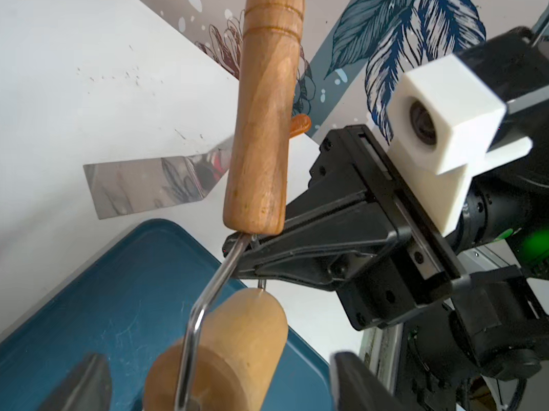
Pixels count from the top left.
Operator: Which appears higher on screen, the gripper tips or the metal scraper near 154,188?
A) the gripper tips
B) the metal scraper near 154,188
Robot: B
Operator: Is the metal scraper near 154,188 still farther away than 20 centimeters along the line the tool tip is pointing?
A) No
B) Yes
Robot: B
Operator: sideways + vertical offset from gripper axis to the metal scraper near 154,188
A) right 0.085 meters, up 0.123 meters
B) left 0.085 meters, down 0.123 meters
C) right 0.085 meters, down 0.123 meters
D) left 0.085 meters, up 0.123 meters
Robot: B
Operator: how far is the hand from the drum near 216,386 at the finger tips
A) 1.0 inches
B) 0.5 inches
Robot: A
